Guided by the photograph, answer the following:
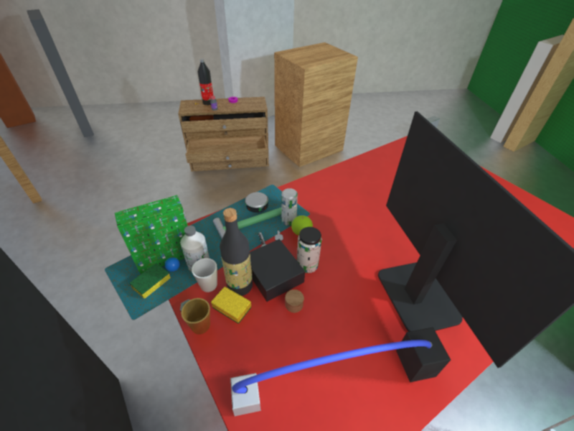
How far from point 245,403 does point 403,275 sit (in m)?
0.58

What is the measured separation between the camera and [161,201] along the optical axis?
936 mm

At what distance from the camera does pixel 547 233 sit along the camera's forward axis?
21.33 inches

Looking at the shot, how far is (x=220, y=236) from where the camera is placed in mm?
1100

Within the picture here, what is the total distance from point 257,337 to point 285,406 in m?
0.18

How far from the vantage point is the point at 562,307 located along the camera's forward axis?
538 mm

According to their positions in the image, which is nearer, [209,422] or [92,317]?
[209,422]

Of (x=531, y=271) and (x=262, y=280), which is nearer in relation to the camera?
(x=531, y=271)

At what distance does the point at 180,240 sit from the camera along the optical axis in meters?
0.99

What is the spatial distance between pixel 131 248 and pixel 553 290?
962mm

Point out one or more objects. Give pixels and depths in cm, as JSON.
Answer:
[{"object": "bottle", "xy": [235, 256], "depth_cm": 83.1}, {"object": "sponge", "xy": [150, 280], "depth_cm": 95.9}, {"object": "box", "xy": [153, 231], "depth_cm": 92.7}]

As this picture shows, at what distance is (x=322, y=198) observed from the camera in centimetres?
127.9

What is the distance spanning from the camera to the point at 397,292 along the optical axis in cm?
96.8

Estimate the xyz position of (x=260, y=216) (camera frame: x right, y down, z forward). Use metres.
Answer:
(-0.095, 0.004, 1.163)

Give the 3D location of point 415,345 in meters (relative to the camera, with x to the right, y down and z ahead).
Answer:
(0.276, 0.278, 0.704)

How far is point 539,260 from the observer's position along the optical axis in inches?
22.17

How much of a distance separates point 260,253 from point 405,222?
0.44 m

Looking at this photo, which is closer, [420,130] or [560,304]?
[560,304]
